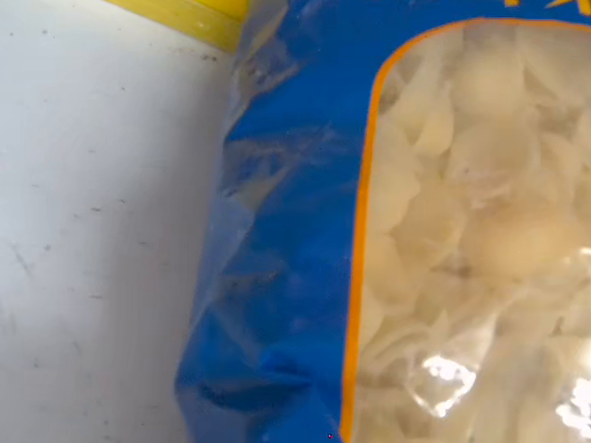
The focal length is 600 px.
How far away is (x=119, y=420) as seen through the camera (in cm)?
13.1

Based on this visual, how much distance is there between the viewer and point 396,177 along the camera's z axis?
116 mm

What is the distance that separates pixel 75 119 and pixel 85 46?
2.1 cm

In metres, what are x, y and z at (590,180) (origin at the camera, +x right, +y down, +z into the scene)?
(0.061, -0.007, 0.122)

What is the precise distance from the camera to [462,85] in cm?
12.9

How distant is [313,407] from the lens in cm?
8.8

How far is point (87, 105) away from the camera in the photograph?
158 millimetres

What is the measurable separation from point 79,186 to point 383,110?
7.4 cm

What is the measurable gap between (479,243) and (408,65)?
0.039m

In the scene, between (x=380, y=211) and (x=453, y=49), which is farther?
(x=453, y=49)

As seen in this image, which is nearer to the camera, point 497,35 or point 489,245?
point 489,245

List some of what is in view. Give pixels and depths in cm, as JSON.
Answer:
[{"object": "blue pasta bag", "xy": [551, 375], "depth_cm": 10.4}]

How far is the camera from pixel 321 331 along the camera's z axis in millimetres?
97

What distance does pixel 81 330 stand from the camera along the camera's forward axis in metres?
0.136

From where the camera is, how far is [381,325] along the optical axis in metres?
0.105

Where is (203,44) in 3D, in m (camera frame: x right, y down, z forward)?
(-0.025, -0.046, 0.180)

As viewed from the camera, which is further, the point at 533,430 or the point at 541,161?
the point at 541,161

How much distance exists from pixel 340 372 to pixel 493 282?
0.036 m
